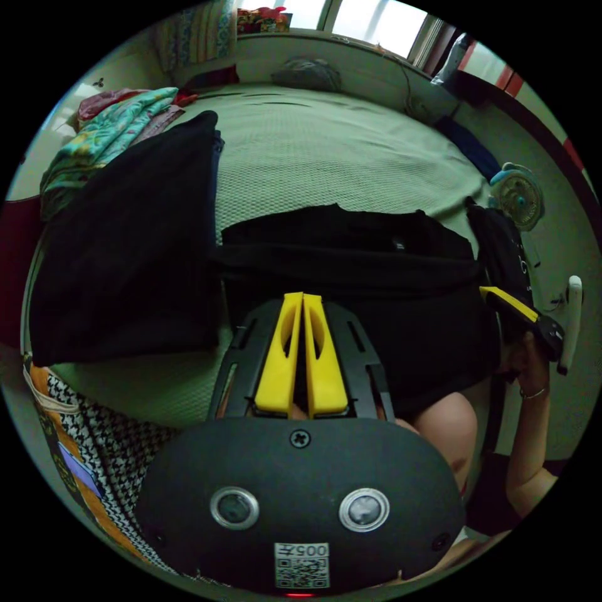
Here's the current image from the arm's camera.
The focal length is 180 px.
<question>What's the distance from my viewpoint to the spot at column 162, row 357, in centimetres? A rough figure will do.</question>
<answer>~27cm</answer>
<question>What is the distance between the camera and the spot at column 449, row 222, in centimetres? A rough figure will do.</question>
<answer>~46cm</answer>
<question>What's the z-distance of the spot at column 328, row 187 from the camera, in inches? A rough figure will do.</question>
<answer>~16in</answer>
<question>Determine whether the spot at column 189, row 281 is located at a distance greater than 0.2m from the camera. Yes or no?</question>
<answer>yes</answer>
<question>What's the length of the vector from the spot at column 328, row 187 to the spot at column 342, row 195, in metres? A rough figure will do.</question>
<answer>~0.04m</answer>
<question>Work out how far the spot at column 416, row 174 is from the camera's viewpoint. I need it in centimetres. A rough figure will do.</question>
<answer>~52cm</answer>
